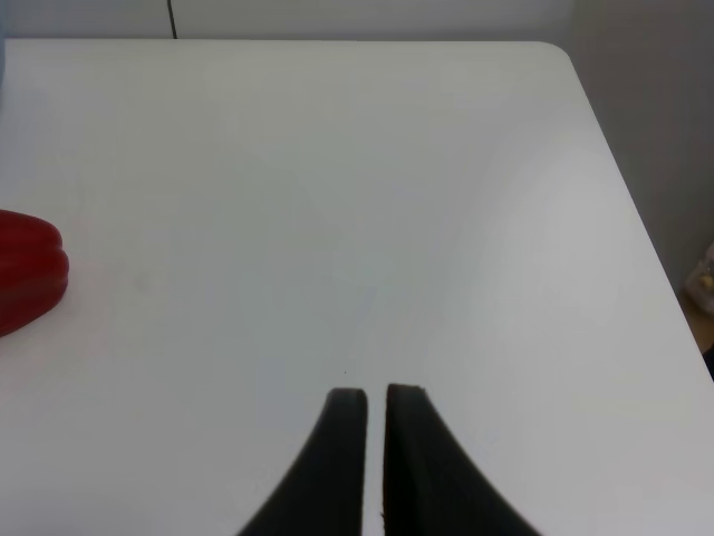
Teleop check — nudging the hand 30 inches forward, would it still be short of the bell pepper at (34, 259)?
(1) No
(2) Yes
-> 1
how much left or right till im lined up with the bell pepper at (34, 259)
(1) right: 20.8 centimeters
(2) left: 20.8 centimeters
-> 2
